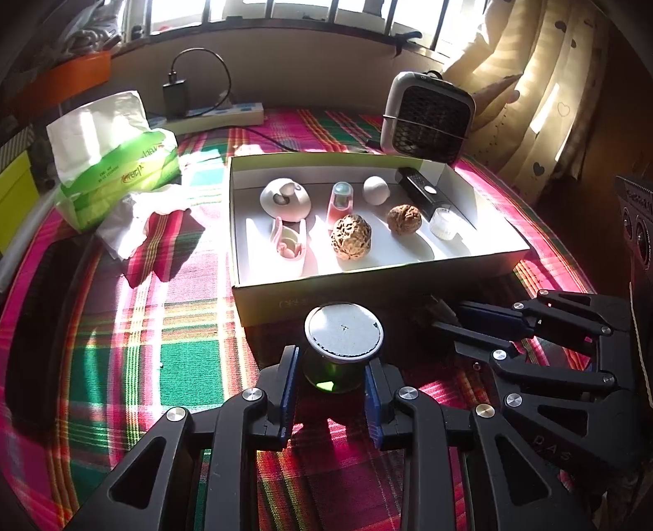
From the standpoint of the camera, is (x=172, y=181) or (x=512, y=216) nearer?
(x=172, y=181)

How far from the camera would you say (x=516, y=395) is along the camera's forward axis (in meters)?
0.071

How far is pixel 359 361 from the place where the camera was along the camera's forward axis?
0.312 feet

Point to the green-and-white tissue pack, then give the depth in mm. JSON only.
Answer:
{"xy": [121, 179], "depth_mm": 173}

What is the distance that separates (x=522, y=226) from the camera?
0.287 m

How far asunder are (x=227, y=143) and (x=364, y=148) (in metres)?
0.193

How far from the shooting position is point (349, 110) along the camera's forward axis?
1.741 ft

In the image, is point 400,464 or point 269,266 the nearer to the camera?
point 400,464

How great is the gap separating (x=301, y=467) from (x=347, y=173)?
0.795ft

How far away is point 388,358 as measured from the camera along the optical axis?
0.136 meters

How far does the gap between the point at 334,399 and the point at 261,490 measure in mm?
61

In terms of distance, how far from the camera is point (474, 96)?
0.431 meters

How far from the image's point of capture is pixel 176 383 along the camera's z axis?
10.8cm

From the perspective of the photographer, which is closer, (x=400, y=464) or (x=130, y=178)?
(x=400, y=464)

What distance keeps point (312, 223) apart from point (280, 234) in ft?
0.150

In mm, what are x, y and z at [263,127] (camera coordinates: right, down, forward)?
(-101, -222, 360)

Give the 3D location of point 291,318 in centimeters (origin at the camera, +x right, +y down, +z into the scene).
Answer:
(-2.0, 2.9, 13.8)

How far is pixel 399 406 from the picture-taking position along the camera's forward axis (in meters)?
0.072
